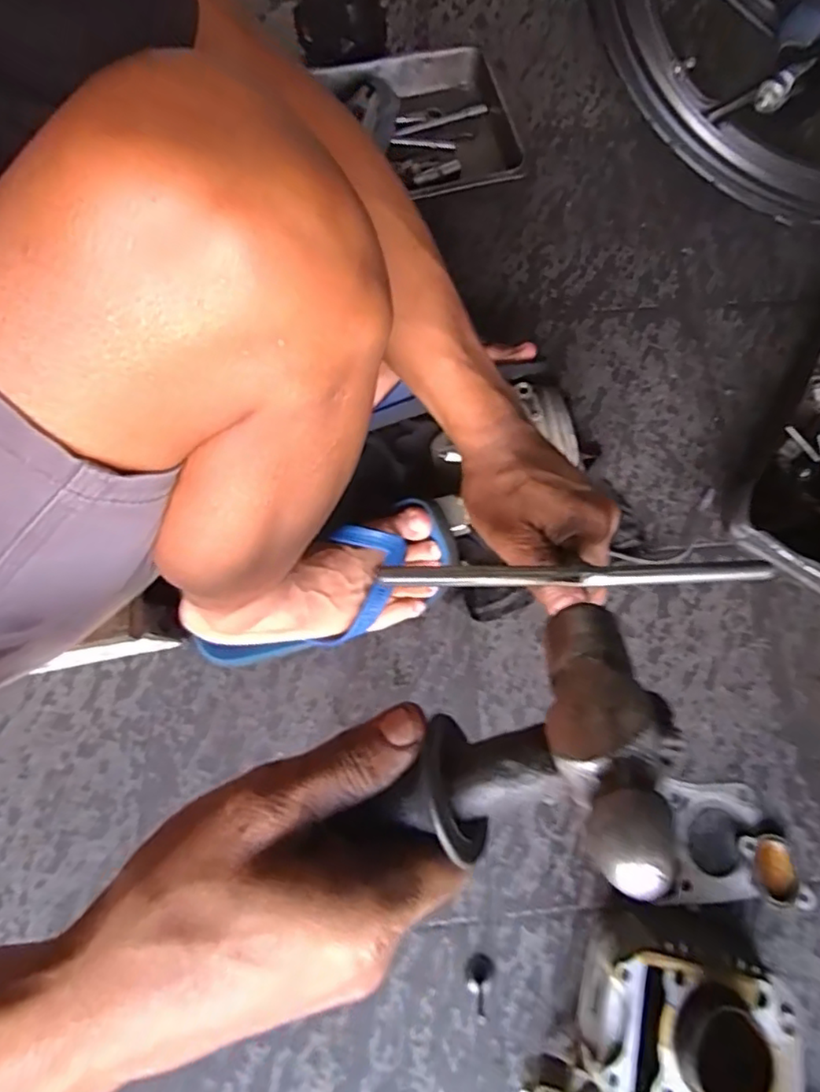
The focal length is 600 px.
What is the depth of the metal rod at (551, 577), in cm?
29.5
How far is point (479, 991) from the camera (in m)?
0.47
